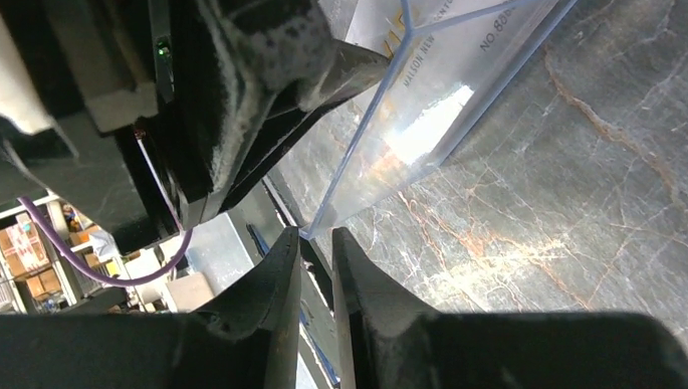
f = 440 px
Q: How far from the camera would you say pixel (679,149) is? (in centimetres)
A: Somewhere near 10.6 centimetres.
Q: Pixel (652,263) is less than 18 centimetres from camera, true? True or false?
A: True.
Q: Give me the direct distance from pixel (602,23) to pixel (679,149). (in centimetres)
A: I'd say 3.5 centimetres.
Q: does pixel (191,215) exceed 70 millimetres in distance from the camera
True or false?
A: True.
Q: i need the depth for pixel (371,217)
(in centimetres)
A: It's 22.7 centimetres away.
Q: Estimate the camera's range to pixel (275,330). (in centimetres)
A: It's roughly 6.5 centimetres from the lens.
